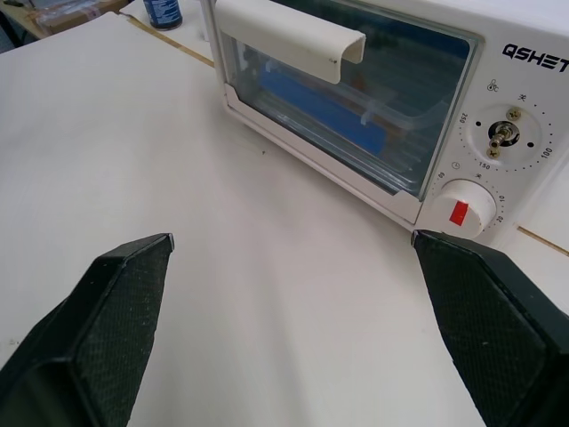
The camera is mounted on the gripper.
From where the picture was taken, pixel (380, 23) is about twenty-two centimetres away.
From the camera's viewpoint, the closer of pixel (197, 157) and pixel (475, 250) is pixel (475, 250).
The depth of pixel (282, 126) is thirty-five centimetres.
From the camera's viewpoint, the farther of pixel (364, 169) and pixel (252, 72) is pixel (252, 72).
